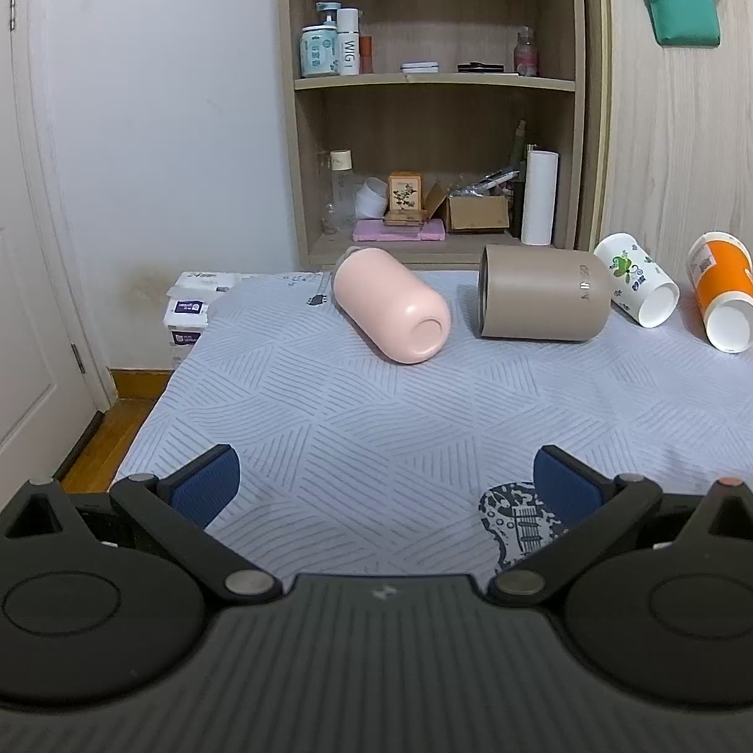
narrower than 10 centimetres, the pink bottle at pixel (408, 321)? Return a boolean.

true

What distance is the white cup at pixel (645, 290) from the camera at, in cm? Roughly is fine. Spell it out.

thirty-seven centimetres

